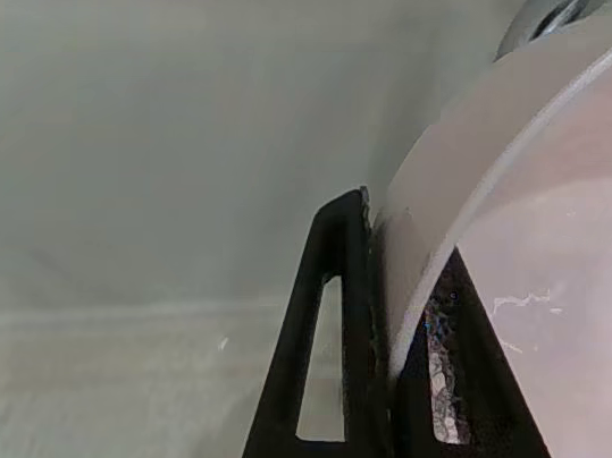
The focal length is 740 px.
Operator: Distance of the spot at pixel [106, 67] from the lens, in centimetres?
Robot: 37.6cm.
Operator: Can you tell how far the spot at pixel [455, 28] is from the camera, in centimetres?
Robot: 43.1cm.
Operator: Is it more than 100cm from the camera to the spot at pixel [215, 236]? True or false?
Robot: False.
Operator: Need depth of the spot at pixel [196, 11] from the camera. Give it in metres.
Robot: 0.375m.
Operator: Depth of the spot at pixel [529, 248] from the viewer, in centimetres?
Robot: 15.5cm.
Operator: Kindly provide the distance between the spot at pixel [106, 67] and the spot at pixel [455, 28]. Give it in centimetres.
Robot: 19.9cm.
